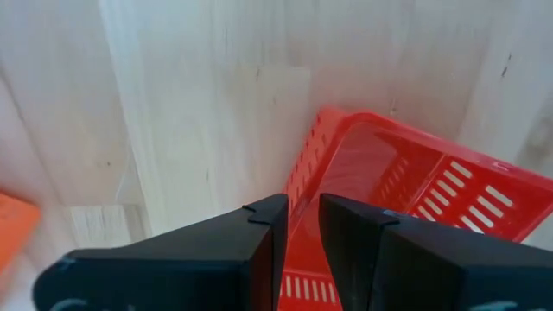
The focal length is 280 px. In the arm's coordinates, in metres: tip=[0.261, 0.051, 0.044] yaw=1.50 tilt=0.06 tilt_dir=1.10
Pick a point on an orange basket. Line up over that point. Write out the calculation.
Orange basket: at (20, 214)
Where the gripper would land: (295, 173)
Offset right in the image ~ -0.141 m
Offset up in the image ~ -0.021 m
Image right, in the arm's axes = (cos(yaw), sin(yaw)) = (cos(1.50), sin(1.50)) = (0.071, 0.997)
Image up, in the arm's axes = (-sin(yaw), cos(yaw)) = (-0.997, 0.071)
Move = offset right * image right + offset up * image up = -0.141 * (0.071, 0.997) + (-0.021) * (-0.997, 0.071) = (0.011, -0.142) m
Goal = tip + move = (0.261, 0.051) + (0.011, -0.142) = (0.272, -0.091) m
Distance to move = sqrt(0.011**2 + (-0.142)**2) = 0.142 m
Lined up before moving (within 0.02 m)? 0.142 >= 0.02, so no
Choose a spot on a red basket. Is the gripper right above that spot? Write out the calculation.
Red basket: at (373, 161)
Where the gripper would land: (295, 173)
Offset right in the image ~ 0.050 m
Offset up in the image ~ -0.006 m, after correcting for the viewing angle (in raw pixels, the point is above the landing spot)
Image right, in the arm's axes = (cos(yaw), sin(yaw)) = (cos(1.50), sin(1.50)) = (0.071, 0.997)
Image up, in the arm's axes = (-sin(yaw), cos(yaw)) = (-0.997, 0.071)
Move = offset right * image right + offset up * image up = 0.050 * (0.071, 0.997) + (-0.006) * (-0.997, 0.071) = (0.010, 0.049) m
Goal = tip + move = (0.261, 0.051) + (0.010, 0.049) = (0.271, 0.100) m
Distance to move = sqrt(0.010**2 + 0.049**2) = 0.050 m
Lined up (within 0.02 m)? 0.050 >= 0.02, so no
